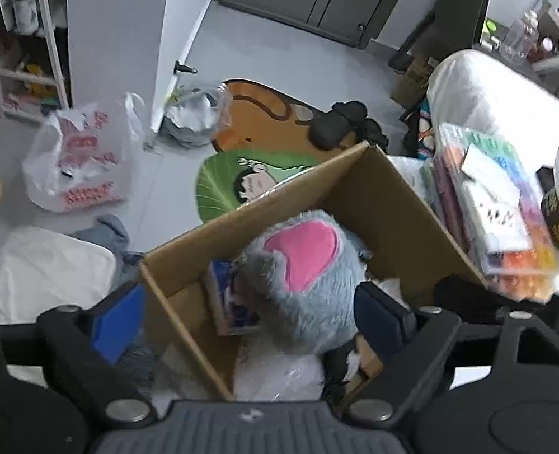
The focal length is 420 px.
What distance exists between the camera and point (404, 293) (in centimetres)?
35.4

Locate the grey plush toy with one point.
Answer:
[300,286]

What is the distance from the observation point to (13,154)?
3.384 ft

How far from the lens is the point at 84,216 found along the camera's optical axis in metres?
1.027

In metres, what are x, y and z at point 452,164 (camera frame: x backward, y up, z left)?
(-0.418, 0.063, -0.188)

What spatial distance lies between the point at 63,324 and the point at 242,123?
1345 mm

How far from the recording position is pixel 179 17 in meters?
1.029

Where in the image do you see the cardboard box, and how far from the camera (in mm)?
(395,202), 325 mm

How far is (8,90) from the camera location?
101.6 centimetres

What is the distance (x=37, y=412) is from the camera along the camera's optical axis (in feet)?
0.178

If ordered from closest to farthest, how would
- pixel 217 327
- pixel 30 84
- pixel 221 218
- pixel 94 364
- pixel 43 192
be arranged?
pixel 94 364, pixel 221 218, pixel 217 327, pixel 43 192, pixel 30 84

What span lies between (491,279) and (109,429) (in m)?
0.393

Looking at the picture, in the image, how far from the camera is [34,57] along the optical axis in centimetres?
93.6

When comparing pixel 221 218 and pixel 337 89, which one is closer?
pixel 221 218

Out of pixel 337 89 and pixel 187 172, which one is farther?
pixel 337 89

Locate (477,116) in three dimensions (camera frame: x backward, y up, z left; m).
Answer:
(-1.103, 0.312, -0.592)

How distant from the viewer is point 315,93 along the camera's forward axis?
5.161ft

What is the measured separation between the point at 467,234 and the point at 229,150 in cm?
100.7

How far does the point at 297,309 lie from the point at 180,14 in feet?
3.507

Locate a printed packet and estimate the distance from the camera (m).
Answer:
(224, 303), 0.282 m
